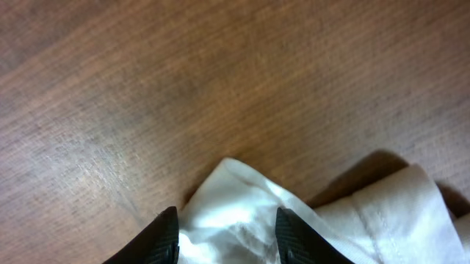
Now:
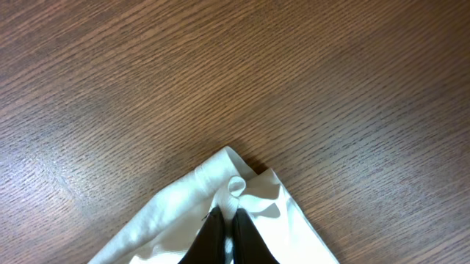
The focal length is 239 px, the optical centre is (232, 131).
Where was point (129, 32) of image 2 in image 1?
out of view
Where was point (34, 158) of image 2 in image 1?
[90, 169]
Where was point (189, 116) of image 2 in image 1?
[341, 108]
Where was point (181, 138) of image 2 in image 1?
[324, 144]
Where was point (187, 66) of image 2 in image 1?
[349, 20]
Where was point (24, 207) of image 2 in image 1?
[76, 240]
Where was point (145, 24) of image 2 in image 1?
out of view
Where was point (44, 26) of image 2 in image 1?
out of view
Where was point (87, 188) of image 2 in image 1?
hidden
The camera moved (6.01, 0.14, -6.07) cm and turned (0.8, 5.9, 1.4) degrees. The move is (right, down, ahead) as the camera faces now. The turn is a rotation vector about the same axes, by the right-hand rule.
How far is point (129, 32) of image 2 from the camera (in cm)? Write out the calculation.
Same point in image 1: out of view, so can't triangulate
Estimated depth ≈ 14.4 cm
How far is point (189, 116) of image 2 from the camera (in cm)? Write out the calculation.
Same point in image 1: (341, 108)
Lens distortion: small
Without the rotation = (341, 108) rotated by (-0.8, -5.9, -1.4) degrees = (312, 110)
Parallax in x = 312 − 189 = 123 px
Pixels from centre = 312 − 232 = 80 px
Depth = (focal length × move right − pixels from centre × move ahead) ÷ parallax = (239 × 6.01 − 80 × (-6.07)) ÷ 123 = (1436.39 − (-485.6)) ÷ 123 = 1921.99 ÷ 123 = 15.6 cm
